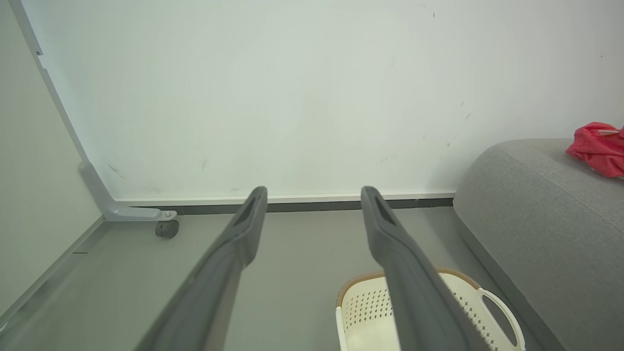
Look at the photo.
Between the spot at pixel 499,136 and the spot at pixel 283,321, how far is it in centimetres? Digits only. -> 83.9
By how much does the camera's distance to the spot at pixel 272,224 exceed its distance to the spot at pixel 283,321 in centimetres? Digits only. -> 24.7
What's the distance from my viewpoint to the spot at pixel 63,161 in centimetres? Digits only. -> 55.3
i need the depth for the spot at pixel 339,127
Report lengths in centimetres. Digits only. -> 68.2
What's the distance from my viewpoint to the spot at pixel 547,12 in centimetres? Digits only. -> 55.4
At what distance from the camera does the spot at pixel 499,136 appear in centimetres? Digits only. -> 73.8
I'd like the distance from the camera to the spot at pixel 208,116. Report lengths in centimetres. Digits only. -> 63.4
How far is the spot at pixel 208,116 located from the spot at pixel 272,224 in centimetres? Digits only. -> 38.0
